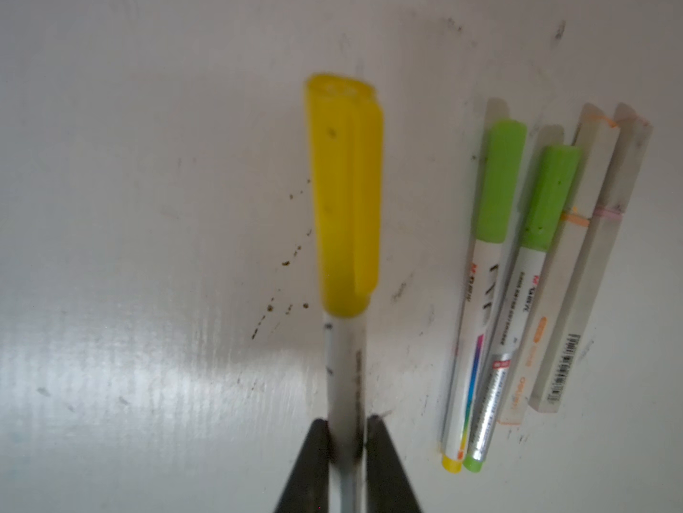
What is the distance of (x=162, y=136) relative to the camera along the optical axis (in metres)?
0.092

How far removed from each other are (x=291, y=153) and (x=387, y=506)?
0.295 ft

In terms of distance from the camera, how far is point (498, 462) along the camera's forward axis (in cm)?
16.5

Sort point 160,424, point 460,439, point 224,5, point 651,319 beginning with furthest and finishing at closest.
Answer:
point 651,319, point 460,439, point 160,424, point 224,5

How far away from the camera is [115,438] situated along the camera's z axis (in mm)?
107

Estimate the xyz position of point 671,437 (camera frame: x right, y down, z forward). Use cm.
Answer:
(22.0, 11.3, 21.0)

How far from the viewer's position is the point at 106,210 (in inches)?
3.62

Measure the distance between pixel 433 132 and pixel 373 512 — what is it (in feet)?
0.351

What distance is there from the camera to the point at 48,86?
83 mm

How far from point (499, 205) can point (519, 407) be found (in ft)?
0.306

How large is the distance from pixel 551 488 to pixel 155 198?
0.790 feet

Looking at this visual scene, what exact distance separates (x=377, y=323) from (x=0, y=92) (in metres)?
0.125

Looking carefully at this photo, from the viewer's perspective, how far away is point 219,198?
10.0cm

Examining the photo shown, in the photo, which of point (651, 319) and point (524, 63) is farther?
point (651, 319)

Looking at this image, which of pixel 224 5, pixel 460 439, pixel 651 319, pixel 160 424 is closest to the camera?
pixel 224 5

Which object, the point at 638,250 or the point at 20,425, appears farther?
the point at 638,250

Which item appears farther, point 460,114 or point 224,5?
point 460,114

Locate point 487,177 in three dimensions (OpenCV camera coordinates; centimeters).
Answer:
(5.6, -2.8, 12.2)

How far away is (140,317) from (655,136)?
0.740 feet

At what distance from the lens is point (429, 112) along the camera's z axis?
4.48 inches

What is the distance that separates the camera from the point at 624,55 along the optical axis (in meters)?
0.133

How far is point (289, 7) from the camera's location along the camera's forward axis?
0.094 m

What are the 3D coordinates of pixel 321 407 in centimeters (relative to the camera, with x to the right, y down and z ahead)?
(-0.8, 5.6, 12.8)
